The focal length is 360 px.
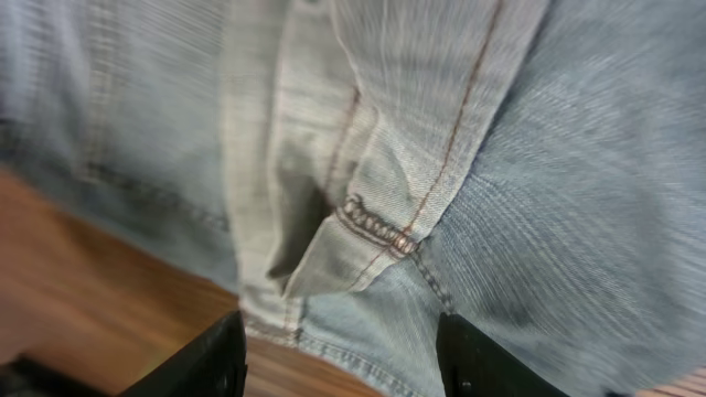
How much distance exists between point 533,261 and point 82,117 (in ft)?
0.745

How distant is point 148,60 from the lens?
16.1 centimetres

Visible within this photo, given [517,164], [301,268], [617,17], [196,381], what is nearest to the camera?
[196,381]

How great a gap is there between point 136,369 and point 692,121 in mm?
409

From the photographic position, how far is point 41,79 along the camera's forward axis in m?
0.184

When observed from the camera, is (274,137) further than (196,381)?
Yes

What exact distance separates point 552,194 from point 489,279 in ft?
0.139

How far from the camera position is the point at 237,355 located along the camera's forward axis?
8.7 centimetres

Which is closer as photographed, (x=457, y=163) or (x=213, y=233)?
(x=457, y=163)

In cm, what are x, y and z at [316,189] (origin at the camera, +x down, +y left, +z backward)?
(-0.4, 1.4, -14.9)

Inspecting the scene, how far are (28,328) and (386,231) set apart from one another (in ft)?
1.421

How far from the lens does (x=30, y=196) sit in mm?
283

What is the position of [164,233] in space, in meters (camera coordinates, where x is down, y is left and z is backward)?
(0.021, 0.106, -0.205)

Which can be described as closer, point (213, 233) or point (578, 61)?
point (578, 61)

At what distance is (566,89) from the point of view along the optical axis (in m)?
0.111

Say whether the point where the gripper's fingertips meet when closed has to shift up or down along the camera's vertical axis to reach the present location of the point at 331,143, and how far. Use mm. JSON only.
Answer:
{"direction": "up", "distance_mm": 56}

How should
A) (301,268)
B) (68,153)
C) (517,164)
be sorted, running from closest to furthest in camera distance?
1. (517,164)
2. (301,268)
3. (68,153)

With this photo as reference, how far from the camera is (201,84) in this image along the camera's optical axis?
0.519 feet

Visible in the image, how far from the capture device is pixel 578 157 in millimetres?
119

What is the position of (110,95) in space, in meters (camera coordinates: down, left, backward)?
(-0.051, 0.119, -0.177)

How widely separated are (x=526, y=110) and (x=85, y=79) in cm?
20.2

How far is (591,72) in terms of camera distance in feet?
0.353

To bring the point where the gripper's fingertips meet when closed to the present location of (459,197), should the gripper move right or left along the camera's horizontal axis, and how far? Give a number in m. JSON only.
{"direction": "right", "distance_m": 0.041}

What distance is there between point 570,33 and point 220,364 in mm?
127

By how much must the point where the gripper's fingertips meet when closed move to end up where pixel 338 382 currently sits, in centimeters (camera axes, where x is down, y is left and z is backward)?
(8.7, 0.7, -14.0)

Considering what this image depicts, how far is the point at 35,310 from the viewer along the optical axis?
13.73 inches

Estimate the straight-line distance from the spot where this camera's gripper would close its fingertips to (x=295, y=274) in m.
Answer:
0.062
